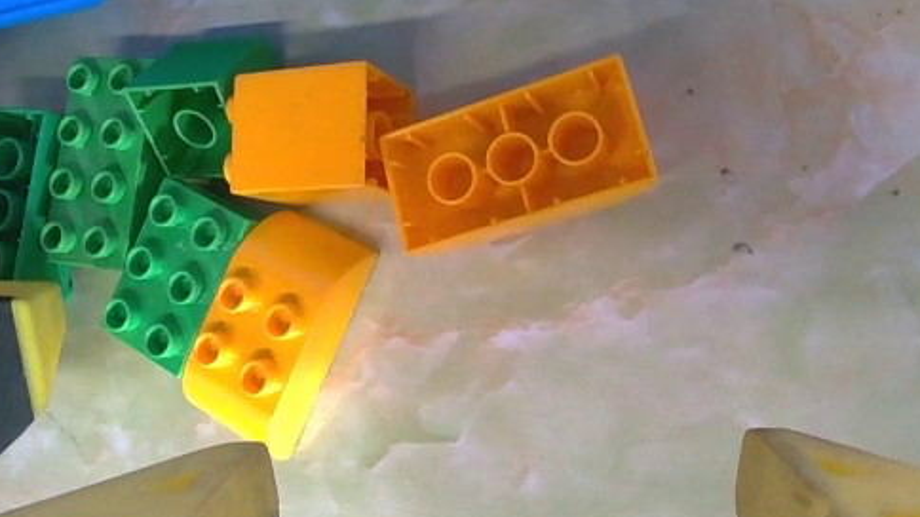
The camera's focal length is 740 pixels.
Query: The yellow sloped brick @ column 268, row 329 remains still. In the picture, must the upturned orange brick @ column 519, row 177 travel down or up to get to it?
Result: down
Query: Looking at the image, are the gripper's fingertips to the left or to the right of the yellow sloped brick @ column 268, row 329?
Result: right
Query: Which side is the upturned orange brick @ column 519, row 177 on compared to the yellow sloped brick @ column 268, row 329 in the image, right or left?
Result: right
